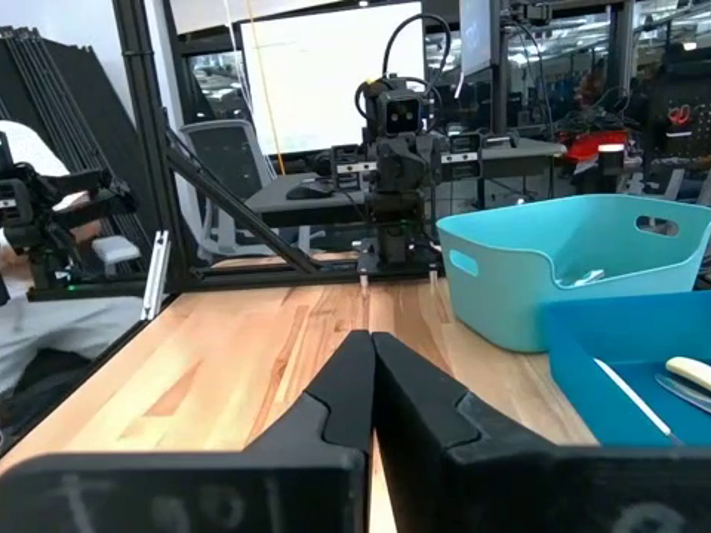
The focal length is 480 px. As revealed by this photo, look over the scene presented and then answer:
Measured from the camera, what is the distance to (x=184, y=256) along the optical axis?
77.3 centimetres

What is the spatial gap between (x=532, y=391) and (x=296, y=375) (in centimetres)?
22.9

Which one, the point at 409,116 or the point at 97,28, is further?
the point at 97,28

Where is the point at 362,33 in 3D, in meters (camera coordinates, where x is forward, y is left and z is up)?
(3.057, -0.040, 1.487)

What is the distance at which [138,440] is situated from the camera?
41.2 centimetres

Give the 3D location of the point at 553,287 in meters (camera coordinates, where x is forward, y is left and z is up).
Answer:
(0.464, -0.186, -0.020)

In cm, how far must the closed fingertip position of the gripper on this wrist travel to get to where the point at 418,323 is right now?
50.5

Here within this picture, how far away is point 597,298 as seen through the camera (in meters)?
0.464

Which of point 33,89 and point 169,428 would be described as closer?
point 169,428

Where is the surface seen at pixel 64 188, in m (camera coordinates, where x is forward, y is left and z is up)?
(0.754, 0.473, 0.127)

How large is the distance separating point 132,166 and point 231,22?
1.158m

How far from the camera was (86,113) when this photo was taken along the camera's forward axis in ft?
8.816

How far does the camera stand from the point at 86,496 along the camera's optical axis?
0.034m

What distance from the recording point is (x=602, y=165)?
2.222 meters

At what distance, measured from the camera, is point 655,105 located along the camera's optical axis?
200.0 centimetres

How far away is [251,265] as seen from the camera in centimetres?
82.8

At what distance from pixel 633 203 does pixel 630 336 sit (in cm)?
23.1

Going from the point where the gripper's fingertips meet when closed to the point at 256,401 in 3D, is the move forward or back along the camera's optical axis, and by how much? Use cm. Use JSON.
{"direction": "forward", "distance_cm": 35.0}

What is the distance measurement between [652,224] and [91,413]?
26.87 inches

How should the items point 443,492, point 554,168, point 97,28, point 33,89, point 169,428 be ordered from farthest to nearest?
point 97,28, point 33,89, point 554,168, point 169,428, point 443,492

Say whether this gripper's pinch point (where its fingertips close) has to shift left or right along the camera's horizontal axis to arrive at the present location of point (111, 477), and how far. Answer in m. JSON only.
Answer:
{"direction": "left", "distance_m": 0.023}

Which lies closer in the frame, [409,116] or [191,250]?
[409,116]

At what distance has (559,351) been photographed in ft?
1.468

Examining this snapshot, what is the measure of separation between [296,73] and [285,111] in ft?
0.844

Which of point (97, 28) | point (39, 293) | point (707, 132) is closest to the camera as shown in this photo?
point (39, 293)

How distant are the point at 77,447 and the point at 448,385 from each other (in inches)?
17.33

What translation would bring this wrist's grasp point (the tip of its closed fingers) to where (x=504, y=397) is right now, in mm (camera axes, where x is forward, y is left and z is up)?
(330, -129, -100)
